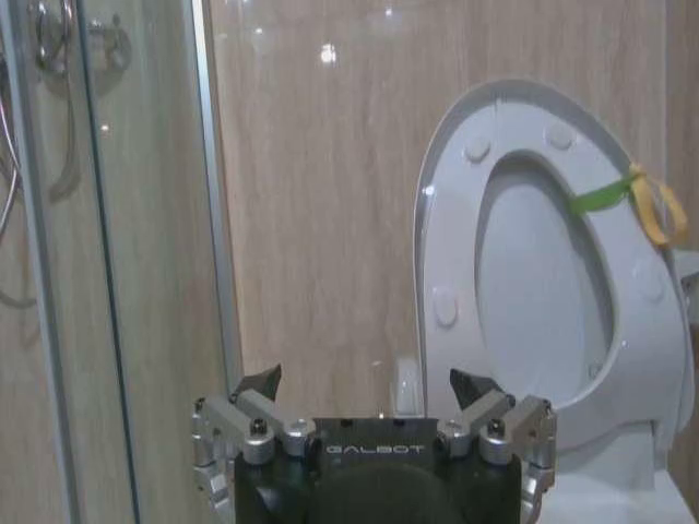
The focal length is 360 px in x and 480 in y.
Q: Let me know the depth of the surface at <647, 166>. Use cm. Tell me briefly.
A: Close to 84.6 centimeters.
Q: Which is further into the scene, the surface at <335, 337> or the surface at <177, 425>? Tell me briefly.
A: Looks like the surface at <335, 337>.
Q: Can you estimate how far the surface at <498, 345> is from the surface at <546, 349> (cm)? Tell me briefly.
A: Straight line: 7.8 centimeters.
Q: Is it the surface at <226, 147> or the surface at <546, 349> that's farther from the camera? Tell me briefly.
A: The surface at <226, 147>, by depth.
